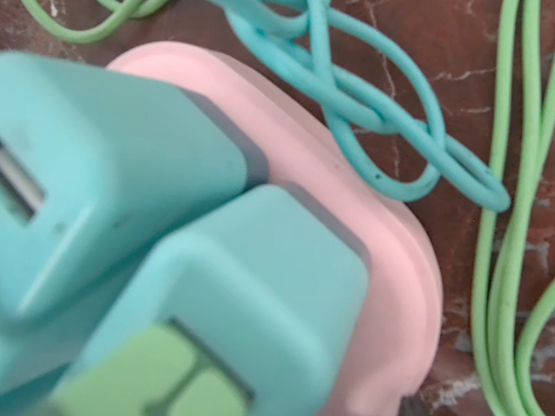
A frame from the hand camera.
Say the depth of the spot at pixel (137, 31). Give it in centimeters. Use a full sentence.
The distance from the camera to the spot at pixel (137, 31) is 14.8 centimeters.
Say the depth of the spot at pixel (430, 392). Give it in centimeters. Use a full sentence.
The distance from the camera to the spot at pixel (430, 392) is 12.3 centimeters.
Say the depth of the spot at pixel (465, 265). Give it in centimeters. Use a full sentence.
The distance from the camera to the spot at pixel (465, 265) is 11.5 centimeters.
Say the depth of the spot at pixel (542, 326). Give it in centimeters. Use a full sentence.
The distance from the camera to the spot at pixel (542, 326) is 10.8 centimeters.
Say the depth of the spot at pixel (495, 98). Give it in centimeters. Use a full sentence.
The distance from the camera to the spot at pixel (495, 98) is 10.7 centimeters.
Say the depth of the spot at pixel (488, 388). Give it in centimeters. Use a full sentence.
The distance from the camera to the spot at pixel (488, 388) is 11.4 centimeters.
